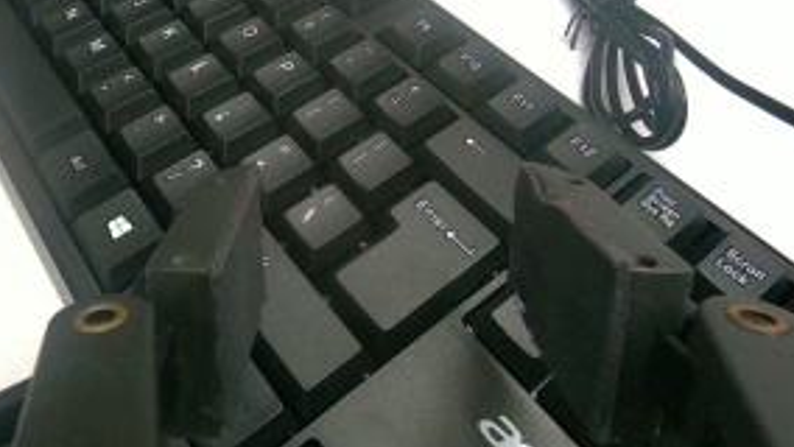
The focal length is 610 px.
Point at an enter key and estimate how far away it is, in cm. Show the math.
Pixel: (412, 277)
Edges: (354, 328), (469, 213)
Span in the image = sqrt((469 - 354)**2 + (328 - 213)**2) = 163 px
True span ~ 3.6 cm
Depth = focal length * true span / span in the image = 610 * 3.6 / 163 = 13.5 cm
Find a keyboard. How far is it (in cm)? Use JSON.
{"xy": [180, 37], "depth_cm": 17.5}
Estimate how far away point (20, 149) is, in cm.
15.9
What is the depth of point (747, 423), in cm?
5.4
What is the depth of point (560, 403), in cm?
11.5
